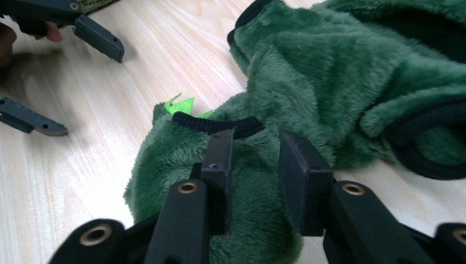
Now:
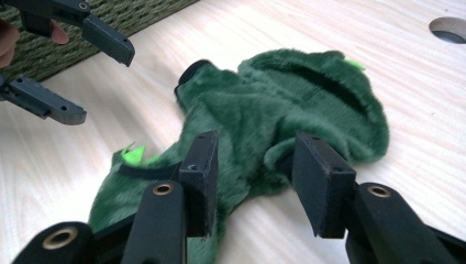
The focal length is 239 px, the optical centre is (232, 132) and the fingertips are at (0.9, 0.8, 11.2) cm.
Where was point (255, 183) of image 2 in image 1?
[342, 153]
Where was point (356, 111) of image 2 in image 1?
out of view
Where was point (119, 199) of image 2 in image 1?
[177, 156]
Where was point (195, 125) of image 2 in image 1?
[267, 72]
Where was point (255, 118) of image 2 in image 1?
[359, 62]
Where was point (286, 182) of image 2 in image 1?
[380, 154]
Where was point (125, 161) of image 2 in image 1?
[172, 114]
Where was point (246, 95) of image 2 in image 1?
[343, 33]
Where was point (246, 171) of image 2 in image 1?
[339, 134]
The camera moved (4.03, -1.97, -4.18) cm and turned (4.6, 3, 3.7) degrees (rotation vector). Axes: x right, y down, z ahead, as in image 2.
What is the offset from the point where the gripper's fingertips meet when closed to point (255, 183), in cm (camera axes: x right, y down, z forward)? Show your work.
Match in image 1: (342, 153)
Lens distortion: small
Without the rotation = (342, 153) rotated by (-4.6, -3, -3.7) degrees = (330, 165)
Shift in x = 330 − 255 = 75 px
Pixels from centre = 330 − 232 = 98 px
Depth = (focal length × move right − pixels from centre × move ahead) / shift = (239 × 4.03 − 98 × (-4.18)) / 75 = (963.17 − (-409.64)) / 75 = 1372.81 / 75 = 18.3 cm
Right of the camera = (x − centre x) × depth / focal length = (255 − 232) × 18.3 / 239 = 1.8 cm
Down from the camera = (y − centre y) × depth / focal length = (183 − 132) × 18.3 / 239 = 3.9 cm
From the fingertips = (right, down, depth) − fingertips = (1.8, 3.9, 18.3) − (0.9, 0.8, 11.2) = (0.9, 3.1, 7.1) cm
Between the fingers? no
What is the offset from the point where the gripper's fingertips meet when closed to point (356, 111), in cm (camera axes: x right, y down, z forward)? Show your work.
Match in image 1: out of view, so can't triangulate
Depth by eye ≈ 20.6 cm
Right of the camera = (x − centre x) × depth / focal length = (356 − 232) × 20.6 / 239 = 10.7 cm
Down from the camera = (y − centre y) × depth / focal length = (111 − 132) × 20.6 / 239 = -1.8 cm
From the fingertips = (right, down, depth) − fingertips = (10.7, -1.8, 20.6) − (0.9, 0.8, 11.2) = (9.8, -2.6, 9.4) cm
Between the fingers? no
